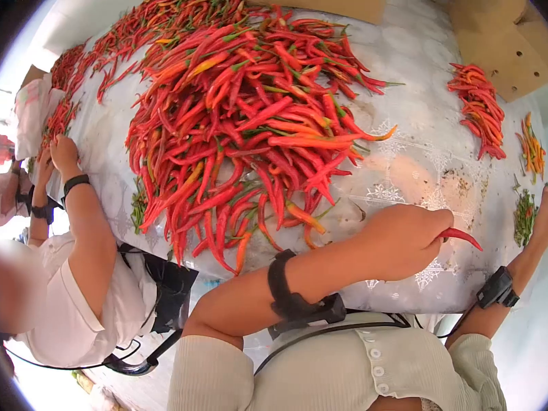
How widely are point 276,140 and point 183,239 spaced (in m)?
0.18

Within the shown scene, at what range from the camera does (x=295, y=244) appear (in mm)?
257

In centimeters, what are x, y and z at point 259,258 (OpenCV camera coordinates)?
(-1.9, 7.0, 27.0)

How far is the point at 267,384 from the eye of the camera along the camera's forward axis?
0.17 m

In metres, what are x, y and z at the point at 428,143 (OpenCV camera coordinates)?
(0.218, -0.092, 0.231)

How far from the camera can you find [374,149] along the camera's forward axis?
0.801 ft

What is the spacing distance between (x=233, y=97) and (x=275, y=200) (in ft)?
0.43

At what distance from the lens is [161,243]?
29.5 cm

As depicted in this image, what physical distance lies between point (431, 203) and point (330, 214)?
15.1cm

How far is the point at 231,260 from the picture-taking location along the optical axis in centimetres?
27.5

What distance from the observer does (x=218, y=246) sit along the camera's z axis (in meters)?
0.26

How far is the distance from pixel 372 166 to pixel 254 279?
7.79 inches

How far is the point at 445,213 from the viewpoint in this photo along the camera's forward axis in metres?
0.17

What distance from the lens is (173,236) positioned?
0.28 meters

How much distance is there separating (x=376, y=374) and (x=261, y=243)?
20.8 cm

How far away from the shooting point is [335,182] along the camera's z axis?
0.824 feet

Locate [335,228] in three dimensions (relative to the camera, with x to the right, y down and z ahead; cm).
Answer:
(7.6, 2.8, 25.1)
